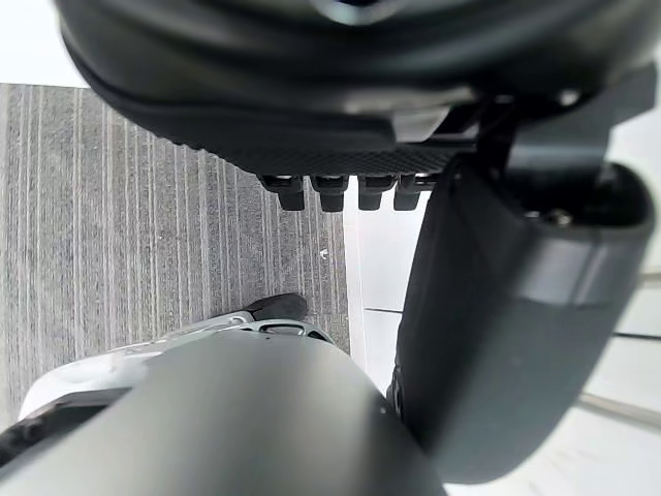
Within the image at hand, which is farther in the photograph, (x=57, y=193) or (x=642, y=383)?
(x=57, y=193)

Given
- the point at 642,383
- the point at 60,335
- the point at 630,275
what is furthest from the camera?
the point at 60,335

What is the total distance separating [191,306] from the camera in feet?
1.957

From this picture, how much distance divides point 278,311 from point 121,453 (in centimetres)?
55.8

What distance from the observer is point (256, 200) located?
646 millimetres

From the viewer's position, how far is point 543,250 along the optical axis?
41 millimetres

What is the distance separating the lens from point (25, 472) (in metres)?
0.063

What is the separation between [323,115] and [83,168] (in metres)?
0.715

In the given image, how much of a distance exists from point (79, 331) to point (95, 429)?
0.632 metres

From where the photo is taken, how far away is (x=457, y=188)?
0.054 metres

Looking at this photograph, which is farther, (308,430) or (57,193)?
(57,193)

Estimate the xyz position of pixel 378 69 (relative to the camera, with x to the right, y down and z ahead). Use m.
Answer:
(0.005, -0.029, 0.046)

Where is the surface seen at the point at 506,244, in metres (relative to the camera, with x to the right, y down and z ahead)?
(0.023, -0.003, 0.044)

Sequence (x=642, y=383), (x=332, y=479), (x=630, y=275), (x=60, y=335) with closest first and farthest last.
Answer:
(x=630, y=275)
(x=332, y=479)
(x=642, y=383)
(x=60, y=335)

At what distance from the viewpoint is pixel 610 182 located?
0.159 ft

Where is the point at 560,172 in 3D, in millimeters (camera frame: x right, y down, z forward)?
(34, -14, 48)

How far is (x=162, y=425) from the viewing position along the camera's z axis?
72mm

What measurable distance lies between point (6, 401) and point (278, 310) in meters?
0.483

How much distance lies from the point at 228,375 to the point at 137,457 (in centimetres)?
3.0

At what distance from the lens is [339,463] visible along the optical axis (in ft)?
0.217

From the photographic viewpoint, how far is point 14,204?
0.531m

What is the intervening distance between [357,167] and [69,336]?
691mm

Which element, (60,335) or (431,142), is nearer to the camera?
(431,142)
